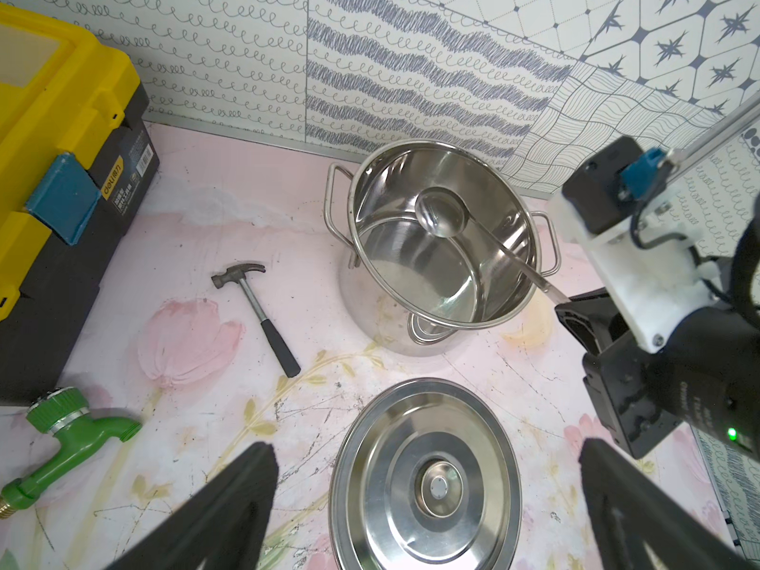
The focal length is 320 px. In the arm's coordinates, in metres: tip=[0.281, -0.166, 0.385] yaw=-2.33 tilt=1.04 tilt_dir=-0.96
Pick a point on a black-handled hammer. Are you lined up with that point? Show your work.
Black-handled hammer: pixel (235, 271)
Where the gripper would land if lowered vertically: (330, 474)
Gap right in the image ≈ -0.162 m
Gap up in the image ≈ 0.226 m
Image right, in the arm's axes = (cos(yaw), sin(yaw)) = (cos(-2.33), sin(-2.33)) = (-0.688, -0.725)
Image up, in the arm's axes = (-sin(yaw), cos(yaw)) = (0.725, -0.688)
Move = gap right × image right + gap up × image up = -0.162 × (-0.688, -0.725) + 0.226 × (0.725, -0.688) = (0.275, -0.038) m
Goal = tip + move = (0.281, -0.166) + (0.275, -0.038) = (0.556, -0.204) m
Length of the move = √(0.275² + (-0.038)²) = 0.278 m
Lined up (within 0.02 m)? 0.278 ≥ 0.02, so no
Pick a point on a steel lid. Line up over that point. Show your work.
Steel lid: pixel (425, 499)
Where the gripper would land if lowered vertically: (330, 474)
Gap right in the image ≈ 0.120 m
Gap up in the image ≈ -0.026 m
Image right, in the arm's axes = (cos(yaw), sin(yaw)) = (cos(-2.33), sin(-2.33)) = (-0.688, -0.725)
Image up, in the arm's axes = (-sin(yaw), cos(yaw)) = (0.725, -0.688)
Move = gap right × image right + gap up × image up = 0.120 × (-0.688, -0.725) + (-0.026) × (0.725, -0.688) = (-0.101, -0.069) m
Goal = tip + move = (0.281, -0.166) + (-0.101, -0.069) = (0.180, -0.235) m
Length of the move = √((-0.101)² + (-0.069)²) = 0.122 m
Already lined up (within 0.02 m)? 0.122 ≥ 0.02, so no
